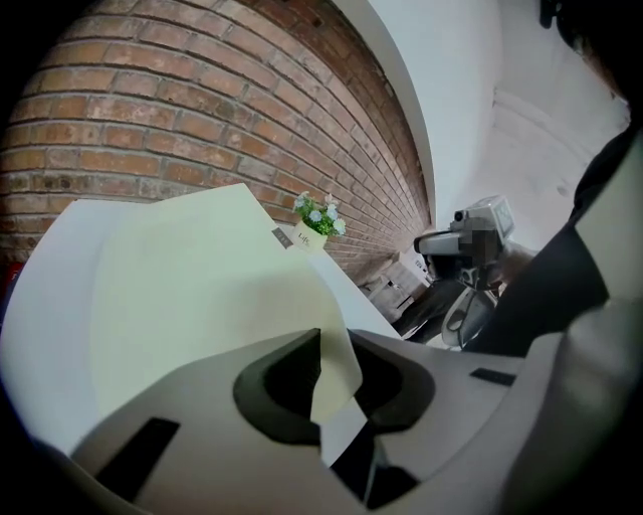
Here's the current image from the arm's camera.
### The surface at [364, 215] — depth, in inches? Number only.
36.5

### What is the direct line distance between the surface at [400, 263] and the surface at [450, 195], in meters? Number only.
1.073

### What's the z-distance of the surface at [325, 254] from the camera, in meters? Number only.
0.576

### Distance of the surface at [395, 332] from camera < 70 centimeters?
yes

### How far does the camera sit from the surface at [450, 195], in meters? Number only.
1.399

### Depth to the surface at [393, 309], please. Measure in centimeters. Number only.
233.7

